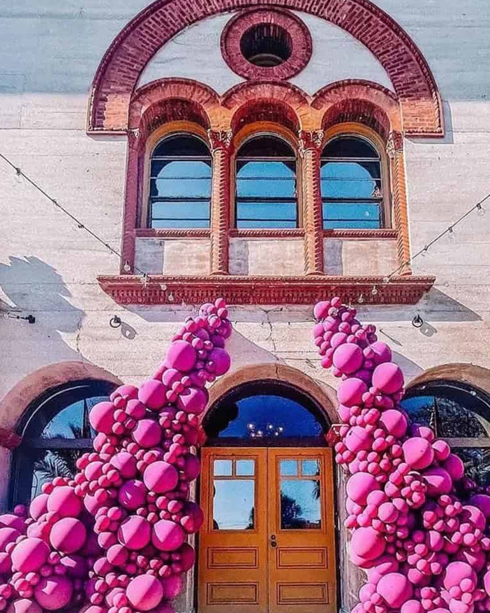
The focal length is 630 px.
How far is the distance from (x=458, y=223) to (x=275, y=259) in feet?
7.60

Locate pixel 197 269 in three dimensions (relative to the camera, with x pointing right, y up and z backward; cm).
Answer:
(-58, 45, -785)

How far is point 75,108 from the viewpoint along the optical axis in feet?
27.8

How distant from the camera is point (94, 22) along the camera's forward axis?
8873mm

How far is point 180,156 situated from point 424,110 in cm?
330

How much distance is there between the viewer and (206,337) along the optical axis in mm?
6469

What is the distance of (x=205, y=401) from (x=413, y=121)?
4783mm

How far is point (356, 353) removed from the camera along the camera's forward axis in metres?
6.26

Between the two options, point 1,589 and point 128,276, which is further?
point 128,276

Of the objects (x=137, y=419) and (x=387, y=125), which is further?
(x=387, y=125)

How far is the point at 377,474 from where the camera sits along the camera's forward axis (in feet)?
19.1

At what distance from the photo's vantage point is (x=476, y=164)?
8166 millimetres

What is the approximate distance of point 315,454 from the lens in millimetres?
7571

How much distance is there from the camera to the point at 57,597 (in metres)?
5.49

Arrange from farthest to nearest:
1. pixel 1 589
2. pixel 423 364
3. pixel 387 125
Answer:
pixel 387 125 > pixel 423 364 > pixel 1 589

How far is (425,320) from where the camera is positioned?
24.3 feet

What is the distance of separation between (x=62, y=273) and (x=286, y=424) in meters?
3.26

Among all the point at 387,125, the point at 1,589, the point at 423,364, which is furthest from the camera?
the point at 387,125

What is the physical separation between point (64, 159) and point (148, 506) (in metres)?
4.65

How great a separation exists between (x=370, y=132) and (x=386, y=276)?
2.41m

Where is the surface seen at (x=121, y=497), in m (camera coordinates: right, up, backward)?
(-1.13, -1.74, -5.71)

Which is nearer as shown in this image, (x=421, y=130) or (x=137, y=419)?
(x=137, y=419)

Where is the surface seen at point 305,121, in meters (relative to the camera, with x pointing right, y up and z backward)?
(0.79, 2.39, -8.34)
